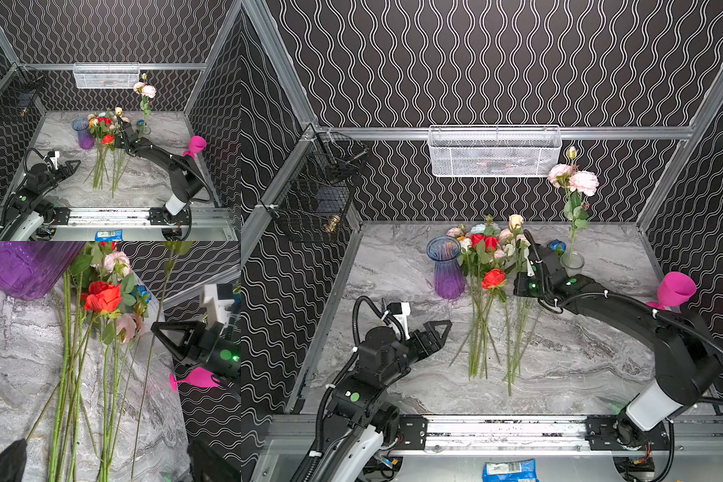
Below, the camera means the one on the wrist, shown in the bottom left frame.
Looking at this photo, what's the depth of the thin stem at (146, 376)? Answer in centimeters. Approx. 53.9 cm.
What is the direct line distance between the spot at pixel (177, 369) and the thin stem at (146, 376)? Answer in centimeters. Approx. 38.8 cm.
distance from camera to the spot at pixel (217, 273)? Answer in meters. Approx. 0.811 m.
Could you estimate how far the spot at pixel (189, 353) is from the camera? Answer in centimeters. Approx. 27.5 cm.
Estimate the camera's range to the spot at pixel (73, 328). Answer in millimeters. Approx. 329 mm.
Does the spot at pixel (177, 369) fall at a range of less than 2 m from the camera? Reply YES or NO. YES.
